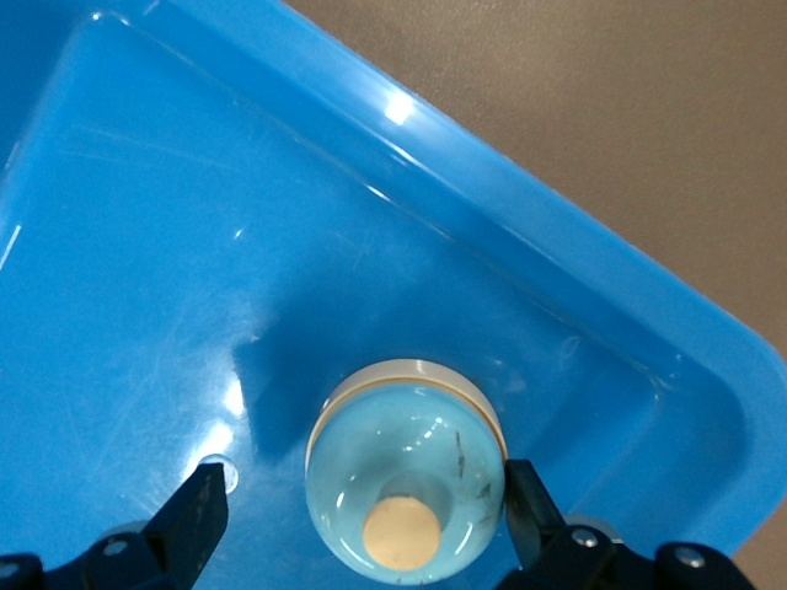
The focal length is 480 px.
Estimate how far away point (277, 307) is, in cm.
15.7
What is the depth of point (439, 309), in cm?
15.5
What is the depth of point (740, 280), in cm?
15.0
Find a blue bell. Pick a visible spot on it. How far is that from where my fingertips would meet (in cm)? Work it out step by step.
Where the fingertips would meet: pixel (364, 470), depth ≈ 16.4 cm
Blue bell: pixel (405, 465), depth ≈ 12.6 cm
Forward = object depth - fingertip depth = 12.6 - 16.4 = -3.8 cm
Right of the fingertips ≈ 1.3 cm
Down from the fingertips ≈ -1.5 cm
Distance = √(forward² + right² + down²) = √((-3.8)² + 1.3² + (-1.5)²) = 4.3 cm
